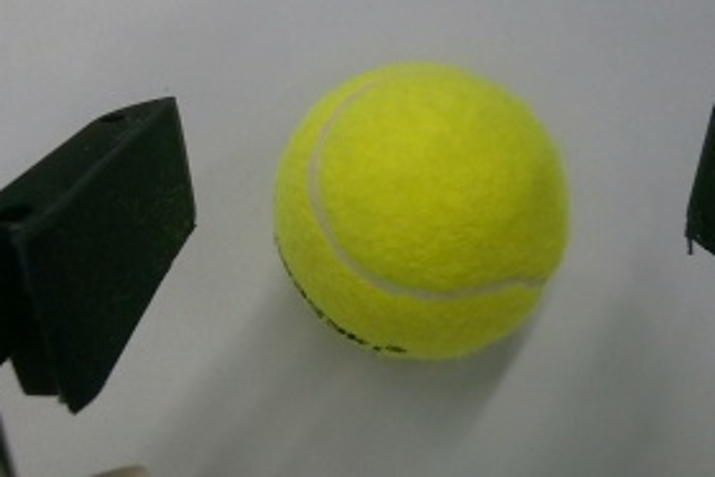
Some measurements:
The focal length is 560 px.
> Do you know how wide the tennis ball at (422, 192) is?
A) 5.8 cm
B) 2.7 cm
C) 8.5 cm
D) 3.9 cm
A) 5.8 cm
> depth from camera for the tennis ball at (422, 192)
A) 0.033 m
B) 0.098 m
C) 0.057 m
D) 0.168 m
B) 0.098 m
